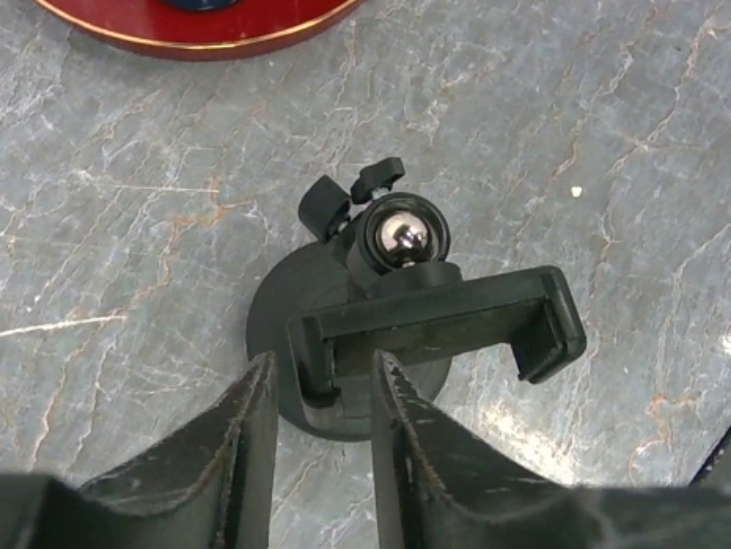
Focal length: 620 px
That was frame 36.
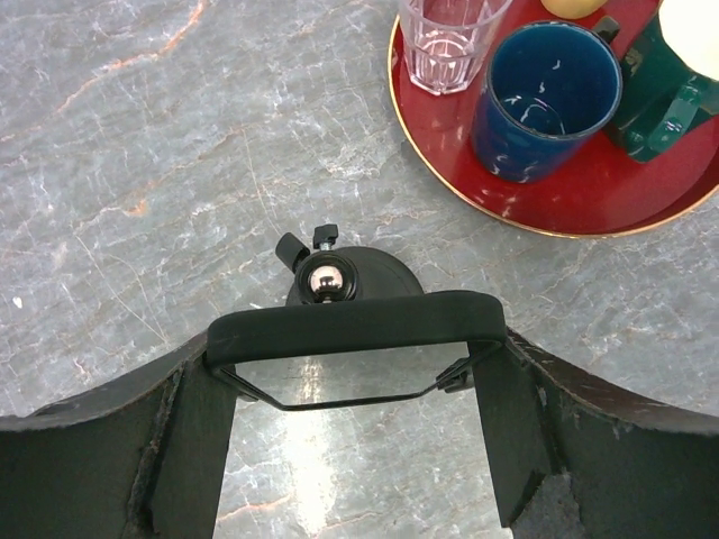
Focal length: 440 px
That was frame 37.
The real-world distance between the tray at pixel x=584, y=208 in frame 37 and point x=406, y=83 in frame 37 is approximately 18.5cm.
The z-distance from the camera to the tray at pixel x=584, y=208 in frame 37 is 35.6cm.
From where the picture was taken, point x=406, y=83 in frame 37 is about 38.6cm away.
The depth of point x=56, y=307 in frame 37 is 36.4cm.
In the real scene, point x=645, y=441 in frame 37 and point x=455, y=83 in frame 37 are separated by 37.0cm, point to point.
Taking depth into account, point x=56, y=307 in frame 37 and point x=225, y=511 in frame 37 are 21.8cm apart.
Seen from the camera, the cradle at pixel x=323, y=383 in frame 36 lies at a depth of 14.6cm.
